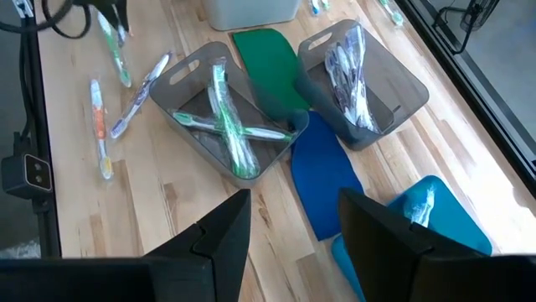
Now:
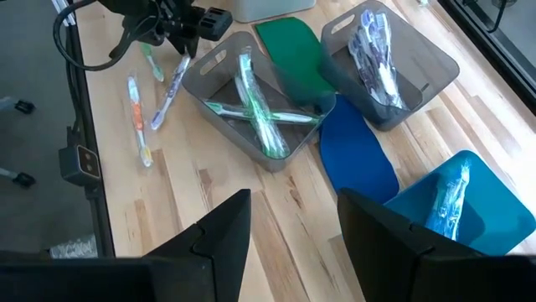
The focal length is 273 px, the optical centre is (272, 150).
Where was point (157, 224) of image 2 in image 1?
[115, 241]
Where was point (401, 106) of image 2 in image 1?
[373, 127]
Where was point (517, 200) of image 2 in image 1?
[476, 226]
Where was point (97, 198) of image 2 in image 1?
[47, 212]
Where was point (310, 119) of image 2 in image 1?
[283, 136]
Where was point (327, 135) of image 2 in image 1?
[299, 153]
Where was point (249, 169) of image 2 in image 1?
[218, 185]
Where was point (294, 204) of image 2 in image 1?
[262, 223]
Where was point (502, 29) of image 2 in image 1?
[469, 51]
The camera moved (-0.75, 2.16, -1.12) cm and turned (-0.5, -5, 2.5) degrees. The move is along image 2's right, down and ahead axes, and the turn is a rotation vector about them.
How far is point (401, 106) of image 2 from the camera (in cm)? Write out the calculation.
Same point in image 1: (373, 127)
Lens distortion: small
Without the rotation = (373, 127) rotated by (0.5, 5, -2.5) degrees = (400, 119)
Disparity in y = 119 − 106 = 13 px
Pixels from centre = 119 − 150 = -31 px
Depth = (focal length × move down − pixels from centre × move ahead) / disparity = (273 × 2.16 − (-31) × (-1.12)) / 13 = (589.68 − 34.72) / 13 = 554.96 / 13 = 42.7 cm
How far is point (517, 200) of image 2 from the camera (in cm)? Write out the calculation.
Same point in image 1: (476, 226)
Lens distortion: small
Without the rotation = (476, 226) rotated by (0.5, 5, -2.5) degrees = (519, 219)
Disparity in y = 219 − 200 = 19 px
Pixels from centre = 219 − 150 = 69 px
Depth = (focal length × move down − pixels from centre × move ahead) / disparity = (273 × 2.16 − 69 × (-1.12)) / 19 = (589.68 − (-77.28)) / 19 = 666.96 / 19 = 35.1 cm
